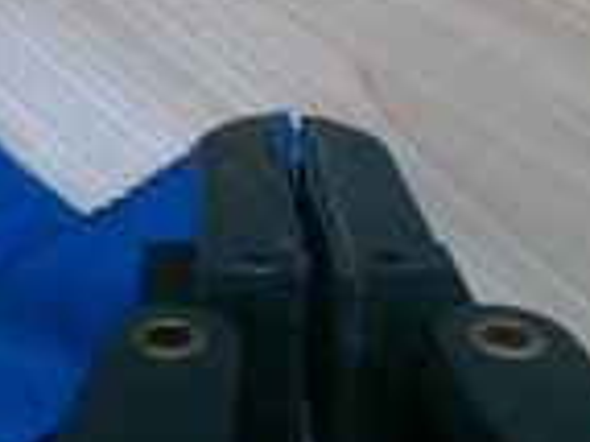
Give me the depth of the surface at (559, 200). ~17.0cm
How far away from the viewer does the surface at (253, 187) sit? ~9.1cm
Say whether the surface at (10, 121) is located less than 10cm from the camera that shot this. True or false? false
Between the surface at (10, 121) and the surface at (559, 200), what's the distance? ~10.7cm
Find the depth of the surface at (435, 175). ~17.2cm
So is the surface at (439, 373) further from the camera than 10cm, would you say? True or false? false
